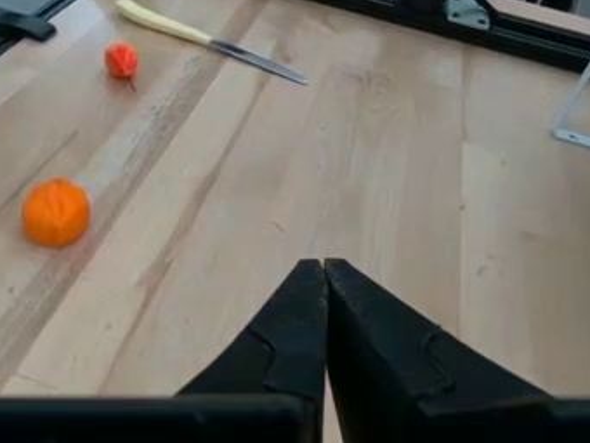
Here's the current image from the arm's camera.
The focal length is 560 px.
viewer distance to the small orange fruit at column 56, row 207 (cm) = 34
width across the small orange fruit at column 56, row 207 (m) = 0.04
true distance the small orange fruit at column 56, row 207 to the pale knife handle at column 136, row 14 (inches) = 12
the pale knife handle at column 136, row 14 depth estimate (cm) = 57
